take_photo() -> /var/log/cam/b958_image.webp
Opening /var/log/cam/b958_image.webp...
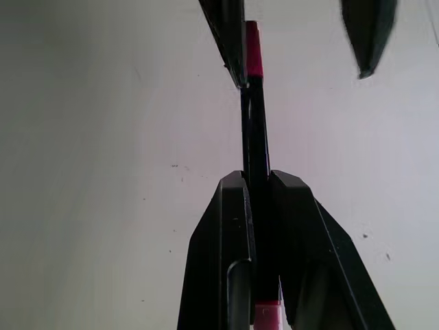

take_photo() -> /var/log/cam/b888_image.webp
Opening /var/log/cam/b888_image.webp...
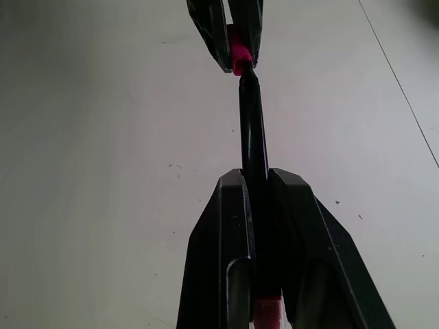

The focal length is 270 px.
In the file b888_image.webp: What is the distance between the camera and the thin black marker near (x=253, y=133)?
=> Roughly 10 cm
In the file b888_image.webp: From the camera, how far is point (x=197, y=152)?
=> Roughly 21 cm
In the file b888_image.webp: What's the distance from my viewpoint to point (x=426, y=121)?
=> Roughly 29 cm
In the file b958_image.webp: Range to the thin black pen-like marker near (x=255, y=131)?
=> Roughly 10 cm
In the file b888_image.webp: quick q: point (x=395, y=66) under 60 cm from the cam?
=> Yes
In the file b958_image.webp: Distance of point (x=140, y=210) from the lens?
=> Roughly 15 cm
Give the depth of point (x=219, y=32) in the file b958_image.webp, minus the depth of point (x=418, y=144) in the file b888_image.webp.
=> -18 cm
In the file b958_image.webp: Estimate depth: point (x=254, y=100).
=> Roughly 10 cm
